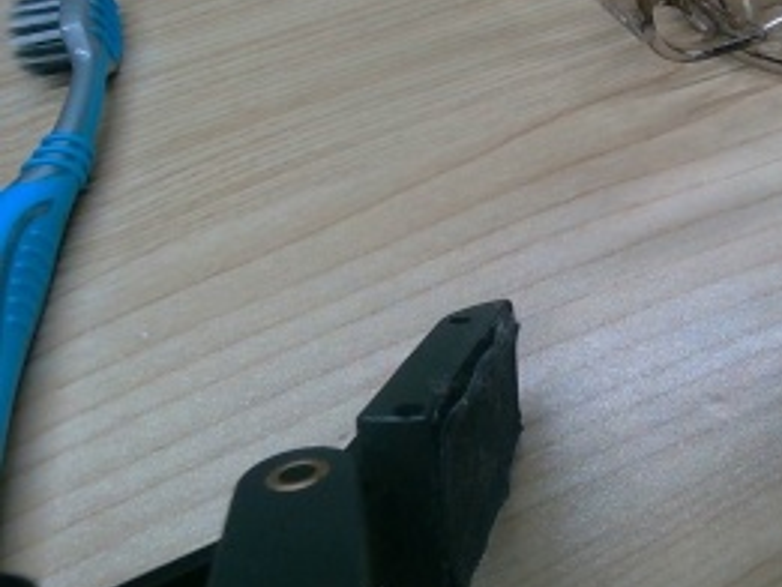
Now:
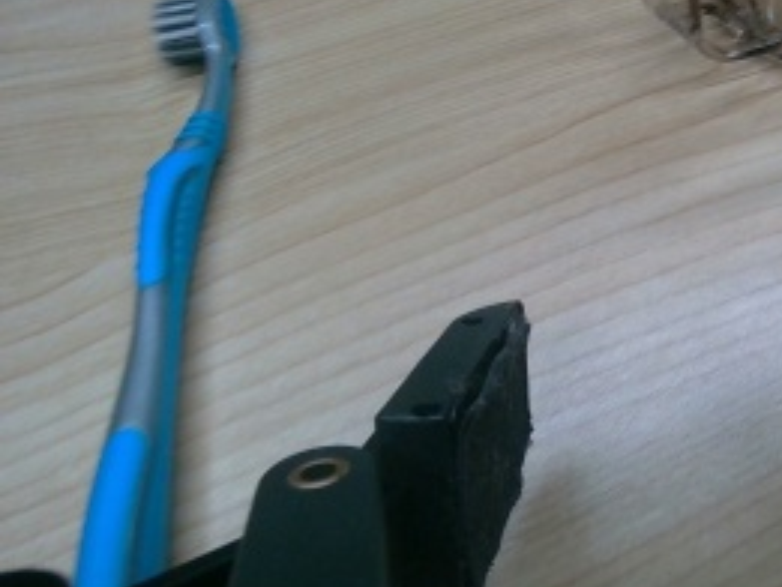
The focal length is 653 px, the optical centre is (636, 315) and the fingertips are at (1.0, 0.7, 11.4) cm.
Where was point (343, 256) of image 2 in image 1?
[226, 306]
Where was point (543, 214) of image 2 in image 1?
[467, 251]
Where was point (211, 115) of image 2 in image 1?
[72, 136]
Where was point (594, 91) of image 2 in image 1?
[536, 98]
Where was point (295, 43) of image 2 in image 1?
[189, 45]
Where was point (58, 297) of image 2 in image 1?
out of view
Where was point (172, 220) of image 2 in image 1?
[8, 268]
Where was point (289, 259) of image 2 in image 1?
[160, 311]
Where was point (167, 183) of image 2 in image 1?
[6, 223]
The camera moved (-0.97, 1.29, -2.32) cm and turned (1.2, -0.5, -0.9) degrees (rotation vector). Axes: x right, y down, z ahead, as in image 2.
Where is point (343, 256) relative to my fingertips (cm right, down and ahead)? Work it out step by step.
Same point in image 1: (226, 306)
Lens distortion: small
With the camera's turn undone = (226, 306) rotated by (-1.2, 0.5, 0.9) degrees = (234, 313)
Disparity in x = 234 - 343 = -109 px
Pixels from centre = 234 - 636 = -402 px
Depth = (focal length × move right - pixels from centre × move ahead) / disparity = (653 × (-0.97) - (-402) × (-2.32)) / (-109) = (-633.41 - 932.64) / (-109) = -1566.05 / (-109) = 14.4 cm
Right of the camera = (x - centre x) × depth / focal length = (343 - 636) × 14.4 / 653 = -6.5 cm
Down from the camera = (y - centre y) × depth / focal length = (256 - 315) × 14.4 / 653 = -1.3 cm
From the fingertips = (right, down, depth) - fingertips = (-6.5, -1.3, 14.4) - (1.0, 0.7, 11.4) = (-7.5, -2.0, 3.0) cm
Between the fingers? no
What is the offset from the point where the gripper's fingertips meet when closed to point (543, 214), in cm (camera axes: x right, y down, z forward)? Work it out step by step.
Same point in image 1: (467, 251)
Lens distortion: small
With the camera's turn undone = (467, 251) rotated by (-1.2, 0.5, 0.9) degrees = (474, 262)
Disparity in x = 474 - 543 = -69 px
Pixels from centre = 474 - 636 = -162 px
Depth = (focal length × move right - pixels from centre × move ahead) / disparity = (653 × (-0.97) - (-162) × (-2.32)) / (-69) = (-633.41 - 375.84) / (-69) = -1009.25 / (-69) = 14.6 cm
Right of the camera = (x - centre x) × depth / focal length = (543 - 636) × 14.6 / 653 = -2.1 cm
Down from the camera = (y - centre y) × depth / focal length = (214 - 315) × 14.6 / 653 = -2.3 cm
From the fingertips = (right, down, depth) - fingertips = (-2.1, -2.3, 14.6) - (1.0, 0.7, 11.4) = (-3.1, -3.0, 3.2) cm
Between the fingers? no
